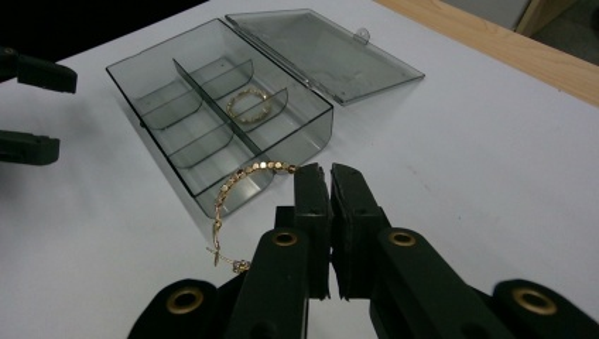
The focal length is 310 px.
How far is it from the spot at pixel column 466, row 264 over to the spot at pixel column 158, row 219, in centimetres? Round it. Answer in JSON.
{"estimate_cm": 22}
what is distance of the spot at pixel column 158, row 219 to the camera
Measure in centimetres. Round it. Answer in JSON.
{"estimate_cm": 24}
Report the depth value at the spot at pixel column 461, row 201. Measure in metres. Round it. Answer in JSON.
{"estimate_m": 0.23}
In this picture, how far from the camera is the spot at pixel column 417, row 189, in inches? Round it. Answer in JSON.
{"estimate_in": 9}
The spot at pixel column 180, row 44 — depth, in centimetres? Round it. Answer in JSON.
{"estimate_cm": 31}
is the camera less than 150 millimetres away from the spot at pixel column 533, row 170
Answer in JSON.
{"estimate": false}
